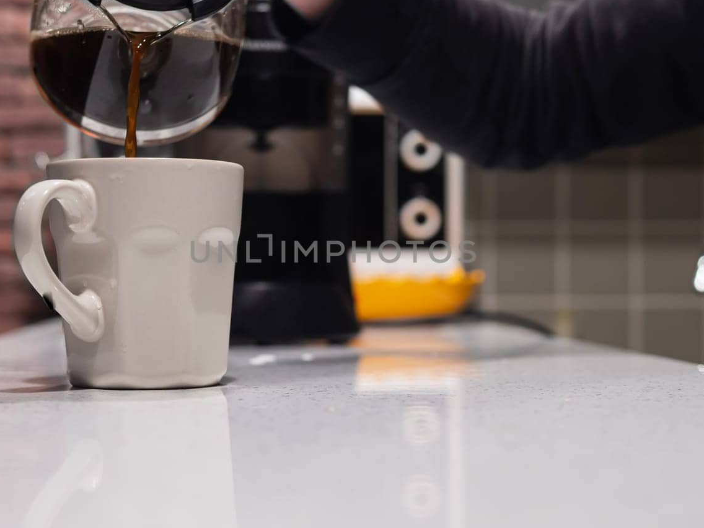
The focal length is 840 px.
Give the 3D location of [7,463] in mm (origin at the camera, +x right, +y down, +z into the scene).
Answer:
(-118, 68, 286)

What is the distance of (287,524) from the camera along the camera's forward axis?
22 centimetres

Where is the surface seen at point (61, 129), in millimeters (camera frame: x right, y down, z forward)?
(-585, -271, 1672)

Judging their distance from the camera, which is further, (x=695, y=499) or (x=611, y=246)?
(x=611, y=246)

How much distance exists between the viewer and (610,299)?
6.19 ft

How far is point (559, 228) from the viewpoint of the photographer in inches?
73.9

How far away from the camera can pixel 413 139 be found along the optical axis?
1.26 m

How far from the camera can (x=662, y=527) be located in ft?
0.73

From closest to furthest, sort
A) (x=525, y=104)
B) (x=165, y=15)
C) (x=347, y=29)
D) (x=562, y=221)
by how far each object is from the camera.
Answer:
(x=165, y=15) < (x=347, y=29) < (x=525, y=104) < (x=562, y=221)

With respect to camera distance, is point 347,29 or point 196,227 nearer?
point 196,227

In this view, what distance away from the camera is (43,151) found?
1664 millimetres

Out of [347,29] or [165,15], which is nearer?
[165,15]

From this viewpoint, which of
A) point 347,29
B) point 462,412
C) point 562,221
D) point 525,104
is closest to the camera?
point 462,412

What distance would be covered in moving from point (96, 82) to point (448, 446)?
310mm

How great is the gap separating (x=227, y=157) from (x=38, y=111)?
3.31ft

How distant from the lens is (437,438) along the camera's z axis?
0.33m

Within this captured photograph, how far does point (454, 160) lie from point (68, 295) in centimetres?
94

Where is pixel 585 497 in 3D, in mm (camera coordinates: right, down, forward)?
(69, 69, 250)

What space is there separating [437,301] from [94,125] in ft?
2.05

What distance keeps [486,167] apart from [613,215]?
3.44ft

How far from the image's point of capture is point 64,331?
1.48 ft

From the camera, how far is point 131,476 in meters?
0.27

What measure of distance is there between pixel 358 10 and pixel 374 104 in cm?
57
